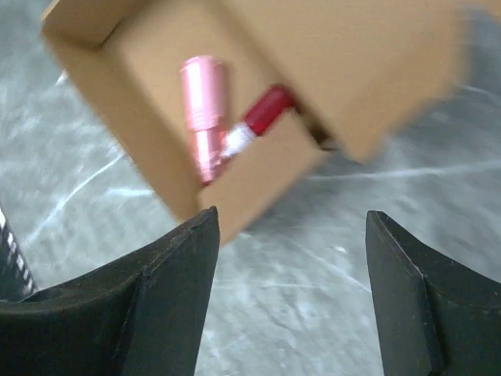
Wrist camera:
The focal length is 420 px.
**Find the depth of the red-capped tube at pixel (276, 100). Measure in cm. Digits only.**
26.6

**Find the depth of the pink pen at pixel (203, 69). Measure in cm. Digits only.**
28.1

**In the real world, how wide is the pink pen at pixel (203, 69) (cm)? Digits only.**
2.7

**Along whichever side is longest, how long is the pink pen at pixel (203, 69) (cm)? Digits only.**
8.4

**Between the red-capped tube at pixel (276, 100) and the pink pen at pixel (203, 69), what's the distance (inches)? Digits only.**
2.3

